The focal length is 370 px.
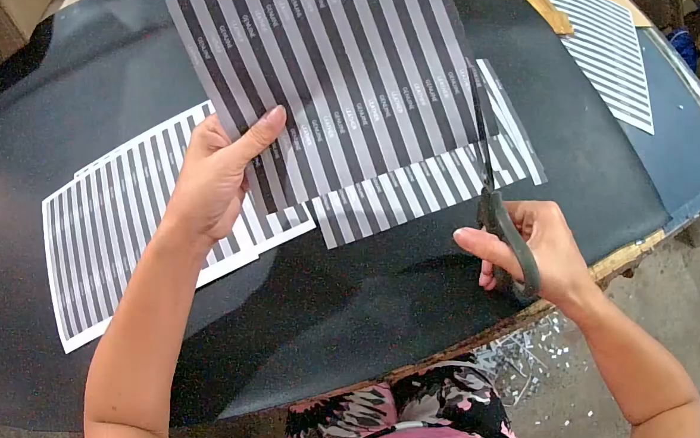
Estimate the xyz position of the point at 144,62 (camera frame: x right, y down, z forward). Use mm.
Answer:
(-314, -225, 448)

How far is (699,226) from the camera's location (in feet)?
3.51

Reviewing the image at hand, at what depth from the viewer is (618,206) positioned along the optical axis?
0.35 m

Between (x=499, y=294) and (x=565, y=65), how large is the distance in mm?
351

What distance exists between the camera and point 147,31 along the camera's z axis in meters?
0.47

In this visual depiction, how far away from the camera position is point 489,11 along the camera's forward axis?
0.46m

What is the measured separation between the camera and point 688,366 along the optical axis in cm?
84.2

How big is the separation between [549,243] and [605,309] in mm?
77

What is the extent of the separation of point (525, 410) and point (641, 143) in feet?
2.99

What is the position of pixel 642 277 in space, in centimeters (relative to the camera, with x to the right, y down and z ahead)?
(109.4, 24.7, 104.4)

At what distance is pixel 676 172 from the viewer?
356 millimetres

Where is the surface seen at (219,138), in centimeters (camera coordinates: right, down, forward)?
(-10.0, -6.0, 26.2)

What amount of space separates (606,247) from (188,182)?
41.3 centimetres

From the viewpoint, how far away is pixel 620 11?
471mm

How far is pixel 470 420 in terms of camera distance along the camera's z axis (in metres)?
0.45

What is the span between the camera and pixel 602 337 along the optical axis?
0.24m

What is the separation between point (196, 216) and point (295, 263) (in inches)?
4.81
